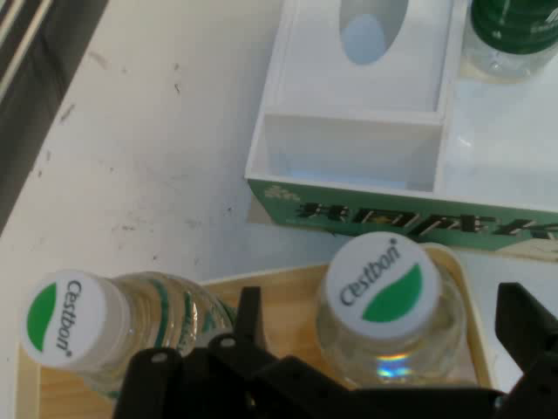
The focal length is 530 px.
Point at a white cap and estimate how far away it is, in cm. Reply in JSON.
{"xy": [76, 313], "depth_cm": 17.0}
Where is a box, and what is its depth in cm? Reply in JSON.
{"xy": [372, 140], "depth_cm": 30.9}
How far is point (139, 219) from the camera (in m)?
0.404
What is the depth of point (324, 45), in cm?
31.9
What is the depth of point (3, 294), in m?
0.410
